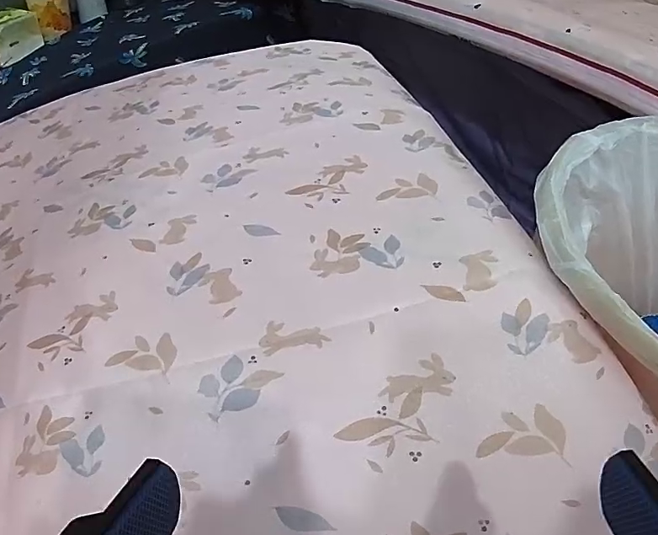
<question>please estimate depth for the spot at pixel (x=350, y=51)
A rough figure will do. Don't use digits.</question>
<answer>Forty-seven centimetres.</answer>
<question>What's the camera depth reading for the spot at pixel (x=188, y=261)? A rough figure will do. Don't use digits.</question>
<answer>Twenty-six centimetres.</answer>
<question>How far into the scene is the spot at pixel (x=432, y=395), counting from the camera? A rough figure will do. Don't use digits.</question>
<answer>Nineteen centimetres.</answer>
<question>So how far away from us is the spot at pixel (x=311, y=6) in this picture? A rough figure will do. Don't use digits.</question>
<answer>Seventy-nine centimetres.</answer>
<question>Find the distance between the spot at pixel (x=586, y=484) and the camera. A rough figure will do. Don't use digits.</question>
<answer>Fifteen centimetres.</answer>
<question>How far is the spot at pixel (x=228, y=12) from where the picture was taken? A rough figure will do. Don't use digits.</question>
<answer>Seventy-five centimetres.</answer>
